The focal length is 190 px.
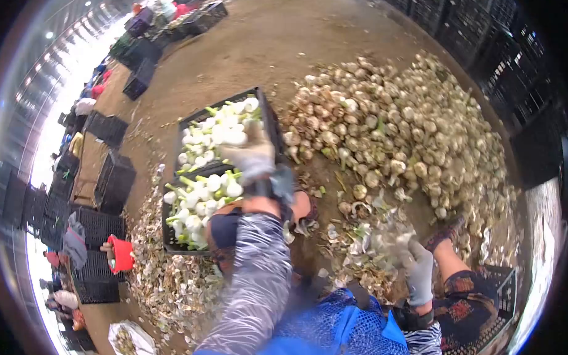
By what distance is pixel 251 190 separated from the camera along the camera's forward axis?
0.346m

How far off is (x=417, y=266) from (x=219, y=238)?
38.2 cm

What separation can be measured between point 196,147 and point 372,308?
79.3 cm

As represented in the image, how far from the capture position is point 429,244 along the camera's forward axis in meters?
0.520

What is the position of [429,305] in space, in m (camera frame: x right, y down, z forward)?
(0.283, 0.248, 0.221)

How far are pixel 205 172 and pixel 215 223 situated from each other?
34.9cm

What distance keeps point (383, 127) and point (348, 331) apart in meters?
0.705

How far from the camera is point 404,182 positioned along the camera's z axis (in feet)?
2.215

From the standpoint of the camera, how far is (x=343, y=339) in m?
0.201

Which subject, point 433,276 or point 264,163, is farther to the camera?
point 433,276

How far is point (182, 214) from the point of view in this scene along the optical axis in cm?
63.1

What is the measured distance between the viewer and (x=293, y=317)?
0.257 metres

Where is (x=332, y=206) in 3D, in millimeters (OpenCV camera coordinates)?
(190, 114, 723)

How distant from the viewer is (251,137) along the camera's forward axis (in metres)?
0.450

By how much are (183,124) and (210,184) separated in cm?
41.2

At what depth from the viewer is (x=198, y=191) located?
0.623 m

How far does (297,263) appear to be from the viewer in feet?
2.229

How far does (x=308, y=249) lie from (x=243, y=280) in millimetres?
473

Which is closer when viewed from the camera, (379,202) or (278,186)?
(278,186)

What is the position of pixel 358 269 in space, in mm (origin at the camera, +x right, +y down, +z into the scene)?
(262, 324, 574)

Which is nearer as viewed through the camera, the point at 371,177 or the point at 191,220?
the point at 191,220
